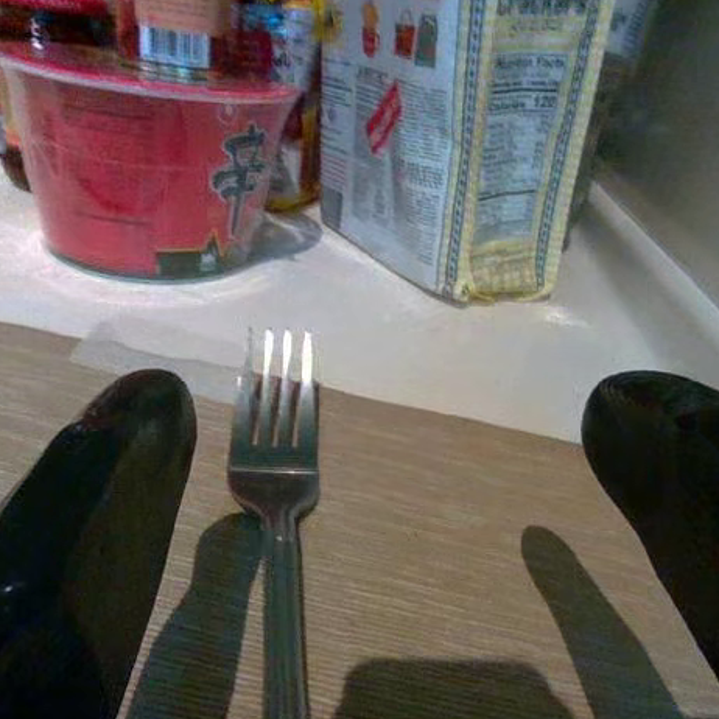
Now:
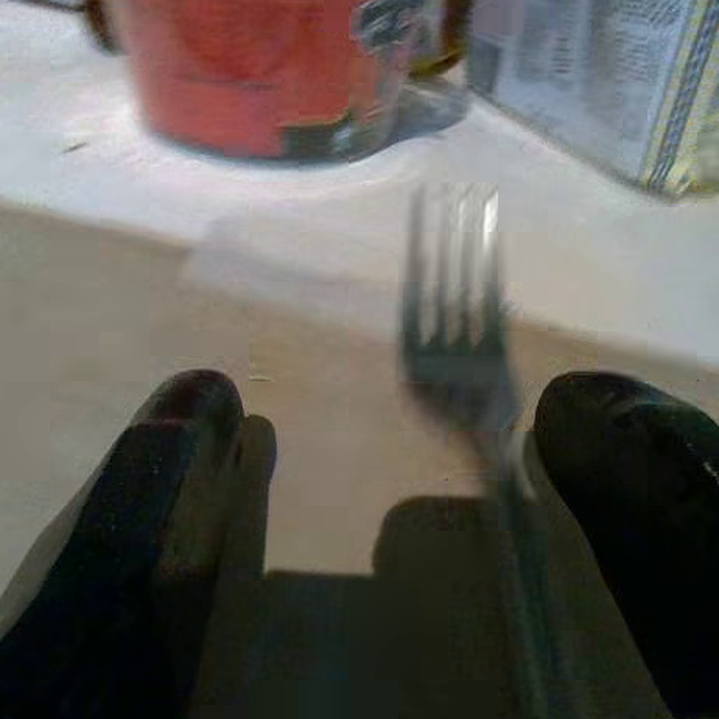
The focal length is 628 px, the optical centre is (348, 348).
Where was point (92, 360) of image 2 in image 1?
out of view
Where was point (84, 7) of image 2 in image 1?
[5, 155]
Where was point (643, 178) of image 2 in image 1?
[438, 289]
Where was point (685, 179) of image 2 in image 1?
[465, 291]
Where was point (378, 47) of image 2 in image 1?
[232, 197]
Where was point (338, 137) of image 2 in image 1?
[204, 261]
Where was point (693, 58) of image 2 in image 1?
[455, 209]
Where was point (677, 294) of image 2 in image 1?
[444, 371]
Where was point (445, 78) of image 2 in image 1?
[306, 214]
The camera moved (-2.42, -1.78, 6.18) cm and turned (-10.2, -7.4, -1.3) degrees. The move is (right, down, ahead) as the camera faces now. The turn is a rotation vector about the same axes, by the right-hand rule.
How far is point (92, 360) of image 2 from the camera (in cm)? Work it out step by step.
Same point in image 1: out of view, so can't triangulate
Depth by eye ≈ 13.0 cm
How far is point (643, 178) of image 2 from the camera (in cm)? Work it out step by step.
Same point in image 1: (438, 289)
Lens distortion: small
Corrected for the turn = (438, 289) rotated by (10.2, 7.4, 1.3) degrees = (530, 173)
Shift in x = 530 − 643 = -113 px
Pixels from centre = 530 − 348 = 182 px
Depth = (focal length × move right − pixels from centre × move ahead) ÷ shift = (628 × (-2.42) − 182 × 6.18) ÷ (-113) = (-1519.76 − 1124.76) ÷ (-113) = -2644.52 ÷ (-113) = 23.4 cm
